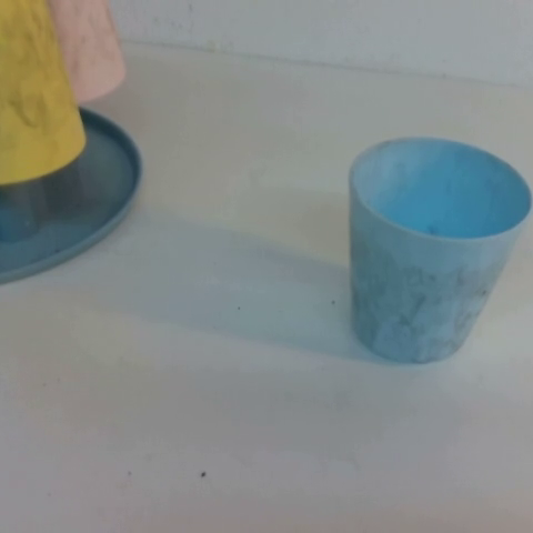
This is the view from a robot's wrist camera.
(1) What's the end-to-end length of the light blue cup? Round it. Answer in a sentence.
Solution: It's about 0.11 metres long.
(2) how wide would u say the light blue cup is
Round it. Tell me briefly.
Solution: Just about 0.07 metres.
